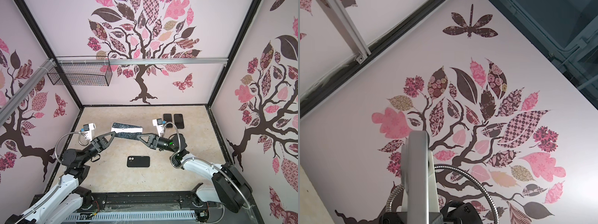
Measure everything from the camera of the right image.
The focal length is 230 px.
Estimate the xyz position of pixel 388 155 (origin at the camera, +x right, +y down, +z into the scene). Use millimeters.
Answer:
(-228, 151, 818)

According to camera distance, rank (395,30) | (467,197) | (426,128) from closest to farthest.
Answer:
(467,197) < (426,128) < (395,30)

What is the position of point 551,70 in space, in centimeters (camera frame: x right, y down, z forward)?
(36.8, -13.7, 92.0)

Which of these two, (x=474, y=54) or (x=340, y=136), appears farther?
(x=474, y=54)

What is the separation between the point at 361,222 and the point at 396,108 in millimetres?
407

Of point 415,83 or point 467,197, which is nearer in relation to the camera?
point 467,197

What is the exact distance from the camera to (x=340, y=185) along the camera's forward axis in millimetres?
776

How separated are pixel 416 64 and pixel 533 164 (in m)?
0.548

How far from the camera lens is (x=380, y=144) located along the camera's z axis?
826mm

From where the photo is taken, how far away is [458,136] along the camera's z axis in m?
0.848

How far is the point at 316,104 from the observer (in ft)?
2.760

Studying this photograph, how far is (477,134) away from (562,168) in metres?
0.299

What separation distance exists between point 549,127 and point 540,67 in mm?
213

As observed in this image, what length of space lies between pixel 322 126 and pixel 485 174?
633 mm

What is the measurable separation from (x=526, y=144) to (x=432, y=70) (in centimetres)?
42.7

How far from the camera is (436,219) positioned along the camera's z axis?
9.14 inches

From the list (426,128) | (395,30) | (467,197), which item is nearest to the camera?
(467,197)

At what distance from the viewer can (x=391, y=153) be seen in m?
0.821

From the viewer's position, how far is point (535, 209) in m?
0.798

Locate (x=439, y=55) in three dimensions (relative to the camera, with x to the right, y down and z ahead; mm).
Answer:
(-44, -208, 927)

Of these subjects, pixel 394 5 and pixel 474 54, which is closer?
pixel 394 5

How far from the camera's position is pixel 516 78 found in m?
0.909

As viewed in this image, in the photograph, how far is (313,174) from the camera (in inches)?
30.48
